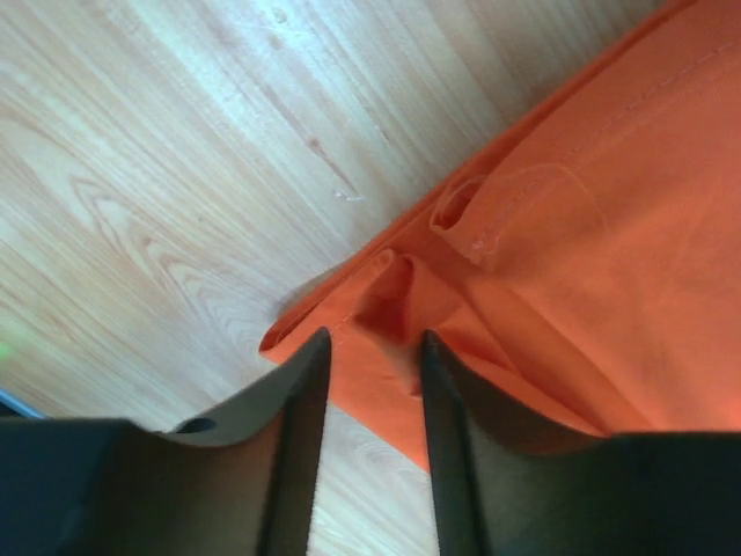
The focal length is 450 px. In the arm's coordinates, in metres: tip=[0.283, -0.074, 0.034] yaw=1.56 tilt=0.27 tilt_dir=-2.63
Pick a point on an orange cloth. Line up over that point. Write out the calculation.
Orange cloth: at (579, 266)
Going straight down, the gripper lands at: (375, 343)
Error right in the picture ≈ 0.062 m
Error up in the picture ≈ 0.025 m
Picture right, in the arm's axes = (cos(yaw), sin(yaw)) = (cos(1.56), sin(1.56)) = (0.011, 1.000)
Picture up, in the arm's axes = (-sin(yaw), cos(yaw)) = (-1.000, 0.011)
Move = error right × picture right + error up × picture up = 0.062 × (0.011, 1.000) + 0.025 × (-1.000, 0.011) = (-0.024, 0.062) m
Target = tip + move = (0.283, -0.074) + (-0.024, 0.062) = (0.259, -0.012) m
Distance to move = √((-0.024)² + 0.062²) = 0.066 m
Already lined up (within 0.02 m)? 0.066 ≥ 0.02, so no
